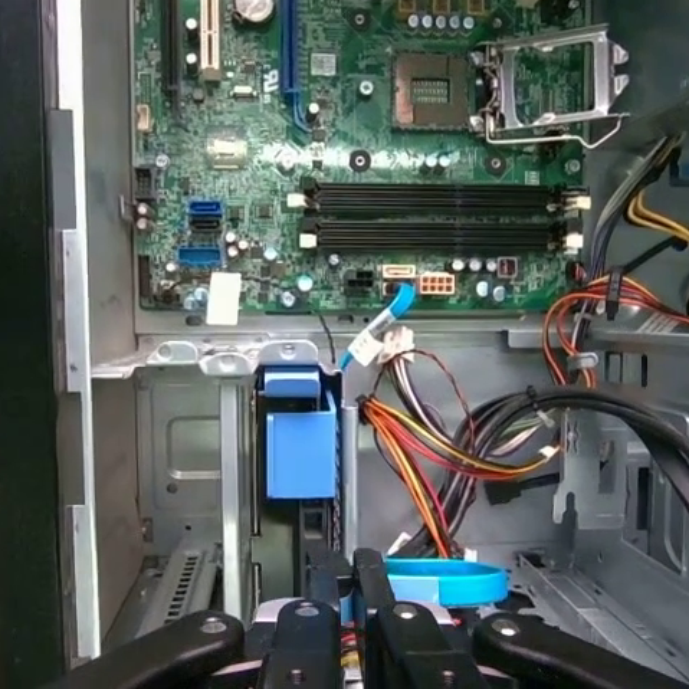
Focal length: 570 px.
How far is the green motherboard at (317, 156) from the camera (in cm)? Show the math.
True span ≈ 24.4 cm
Edges: (135, 156), (581, 156)
Apparent span = 581 − 135 = 446 px
Distance = focal length × true span / apparent span = 570 × 24.4 / 446 = 31.2 cm
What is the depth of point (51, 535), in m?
0.15
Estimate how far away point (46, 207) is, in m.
0.15
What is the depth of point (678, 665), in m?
0.24
